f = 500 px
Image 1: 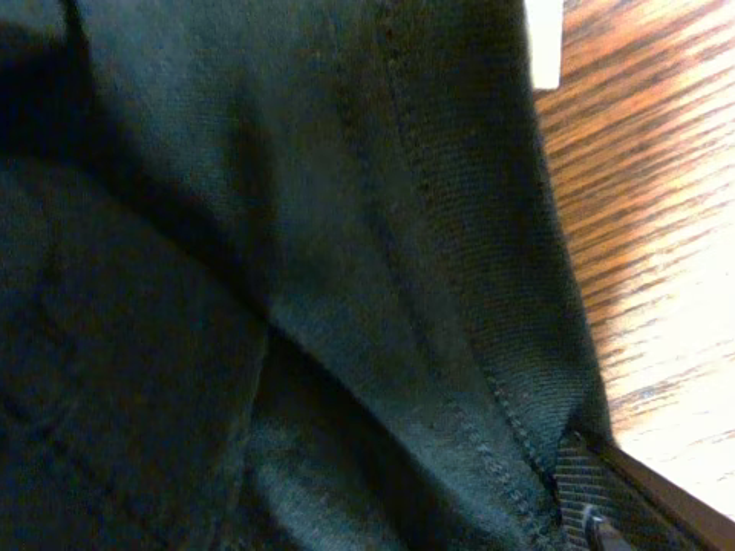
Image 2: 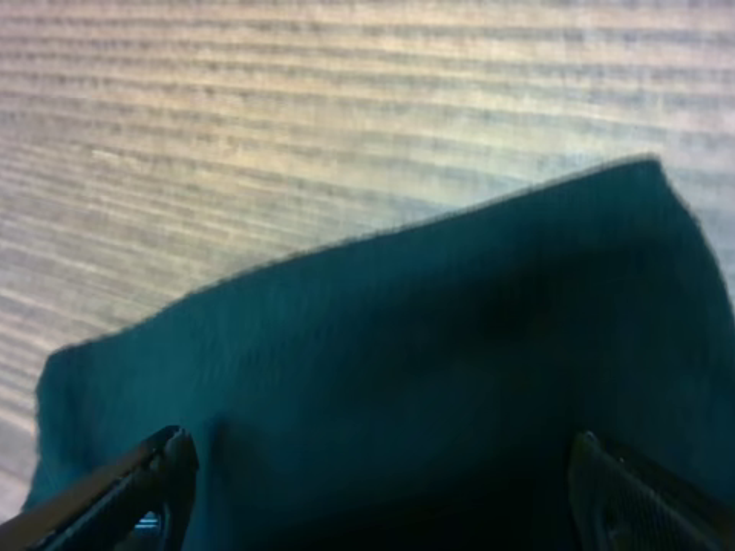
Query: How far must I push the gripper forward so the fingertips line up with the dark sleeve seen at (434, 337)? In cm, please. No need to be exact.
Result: 2 cm
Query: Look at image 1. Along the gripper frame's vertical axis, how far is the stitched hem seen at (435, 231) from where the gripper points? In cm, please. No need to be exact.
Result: up 4 cm
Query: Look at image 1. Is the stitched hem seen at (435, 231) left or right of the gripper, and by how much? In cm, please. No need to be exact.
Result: right 1 cm
